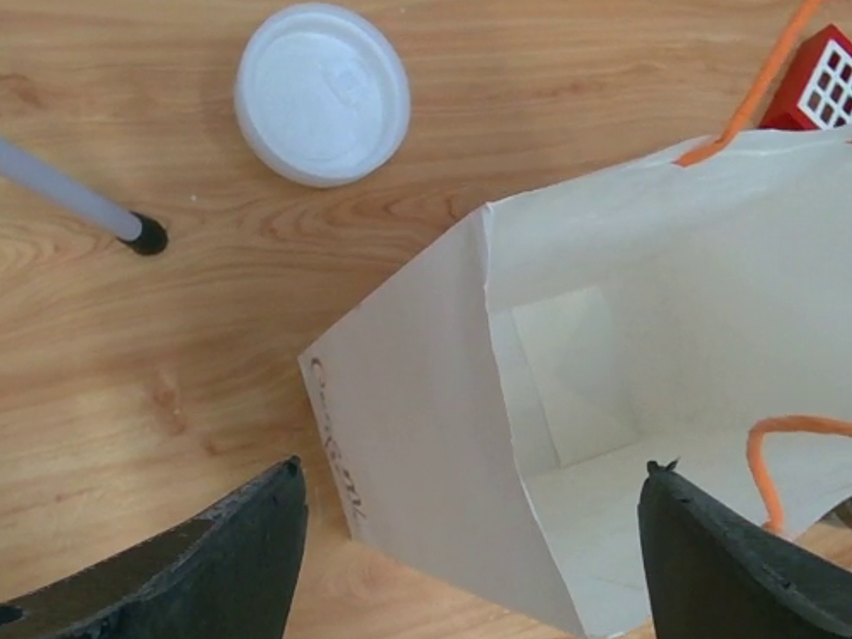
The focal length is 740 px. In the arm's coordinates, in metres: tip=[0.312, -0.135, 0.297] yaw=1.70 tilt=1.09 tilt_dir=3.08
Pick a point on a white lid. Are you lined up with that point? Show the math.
White lid: at (323, 93)
Spot straight below the gripper: (294, 497)
Gap right in the image ≈ -0.002 m
Gap up in the image ≈ 0.220 m
Image right, in the arm's axes = (cos(yaw), sin(yaw)) = (cos(1.70), sin(1.70)) = (-0.129, 0.992)
Image up, in the arm's axes = (-sin(yaw), cos(yaw)) = (-0.992, -0.129)
Move = gap right × image right + gap up × image up = -0.002 × (-0.129, 0.992) + 0.220 × (-0.992, -0.129) = (-0.218, -0.030) m
Goal = tip + move = (0.312, -0.135) + (-0.218, -0.030) = (0.094, -0.165) m
Length of the move = √((-0.218)² + (-0.030)²) = 0.220 m
Lined up (within 0.02 m)? 0.220 ≥ 0.02, so no
